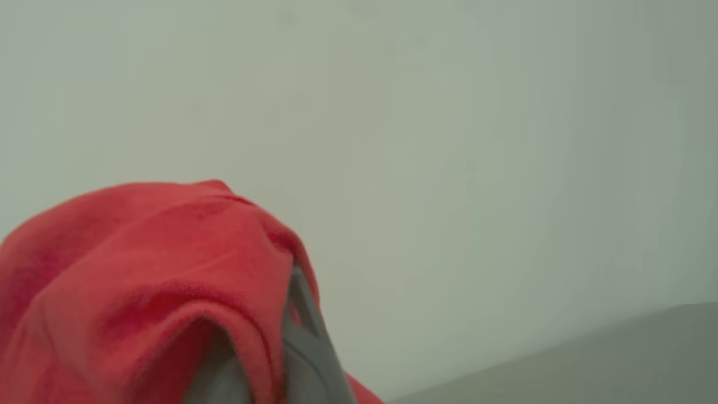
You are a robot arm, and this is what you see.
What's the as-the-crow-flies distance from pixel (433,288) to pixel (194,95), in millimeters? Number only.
393

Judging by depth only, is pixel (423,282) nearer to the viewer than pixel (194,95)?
no

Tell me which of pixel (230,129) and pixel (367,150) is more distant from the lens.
pixel (367,150)

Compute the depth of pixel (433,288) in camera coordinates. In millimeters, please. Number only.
593

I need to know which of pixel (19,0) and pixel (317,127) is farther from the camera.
pixel (317,127)

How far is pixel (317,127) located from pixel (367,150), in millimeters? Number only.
70

